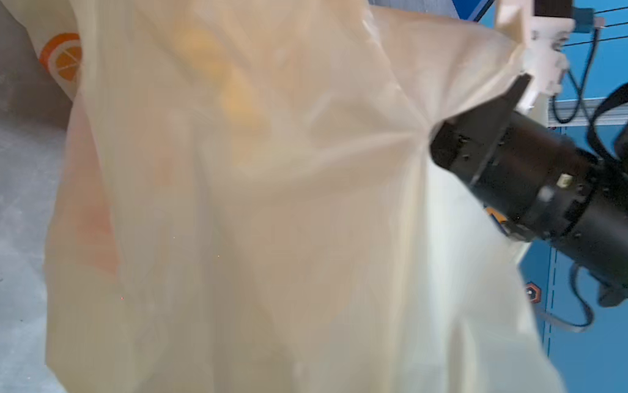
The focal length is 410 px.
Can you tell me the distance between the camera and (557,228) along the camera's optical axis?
0.699 feet

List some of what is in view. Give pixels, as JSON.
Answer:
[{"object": "bag", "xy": [247, 188]}]

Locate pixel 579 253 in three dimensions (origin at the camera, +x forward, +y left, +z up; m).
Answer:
(0.212, -0.147, -0.030)

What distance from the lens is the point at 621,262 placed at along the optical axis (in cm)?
20.1

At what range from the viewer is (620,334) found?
2.356 feet

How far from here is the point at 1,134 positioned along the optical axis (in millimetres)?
270

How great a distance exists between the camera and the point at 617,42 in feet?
2.300

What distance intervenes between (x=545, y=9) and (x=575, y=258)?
5.54 inches

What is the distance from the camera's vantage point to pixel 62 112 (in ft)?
0.951

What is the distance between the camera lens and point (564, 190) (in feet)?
0.677

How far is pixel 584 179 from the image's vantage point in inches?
8.06

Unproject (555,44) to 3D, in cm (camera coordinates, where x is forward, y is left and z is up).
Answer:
(23.3, -15.2, 8.9)
